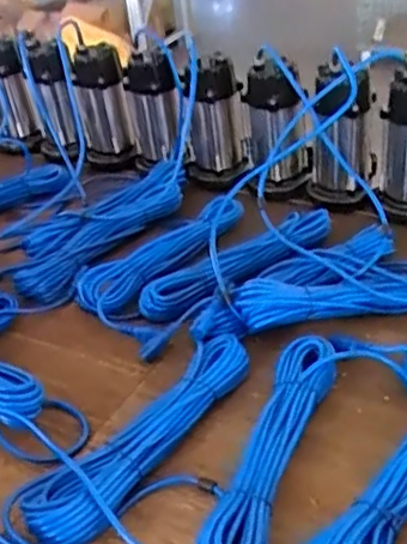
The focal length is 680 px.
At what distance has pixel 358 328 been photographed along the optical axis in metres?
0.950

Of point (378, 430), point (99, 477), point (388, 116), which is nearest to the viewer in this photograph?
point (99, 477)

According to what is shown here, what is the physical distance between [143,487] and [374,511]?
250 mm

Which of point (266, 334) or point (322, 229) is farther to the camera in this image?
point (322, 229)

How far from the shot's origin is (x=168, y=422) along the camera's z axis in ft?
2.583

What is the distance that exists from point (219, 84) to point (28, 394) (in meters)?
0.716

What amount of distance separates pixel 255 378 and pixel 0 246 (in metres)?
0.542

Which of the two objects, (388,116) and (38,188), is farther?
(38,188)

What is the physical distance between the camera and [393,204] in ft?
3.927

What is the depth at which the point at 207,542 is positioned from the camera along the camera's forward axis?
63.1 centimetres

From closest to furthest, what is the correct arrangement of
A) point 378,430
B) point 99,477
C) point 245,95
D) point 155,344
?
1. point 99,477
2. point 378,430
3. point 155,344
4. point 245,95

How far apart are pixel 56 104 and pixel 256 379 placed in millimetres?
883

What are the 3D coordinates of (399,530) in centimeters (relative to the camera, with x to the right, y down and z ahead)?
(19.5, 25.7, 65.9)

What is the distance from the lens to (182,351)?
967 mm

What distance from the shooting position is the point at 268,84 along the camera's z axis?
48.42 inches

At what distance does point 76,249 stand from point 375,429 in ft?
1.944

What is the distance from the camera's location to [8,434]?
812 millimetres

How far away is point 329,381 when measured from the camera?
0.837 metres

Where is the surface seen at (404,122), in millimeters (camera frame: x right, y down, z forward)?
(323, -240, 1102)

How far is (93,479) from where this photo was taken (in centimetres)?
72.4

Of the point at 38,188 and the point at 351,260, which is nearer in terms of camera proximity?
the point at 351,260

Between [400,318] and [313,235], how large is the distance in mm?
234

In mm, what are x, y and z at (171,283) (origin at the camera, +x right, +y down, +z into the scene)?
(-47, 17, 1020)
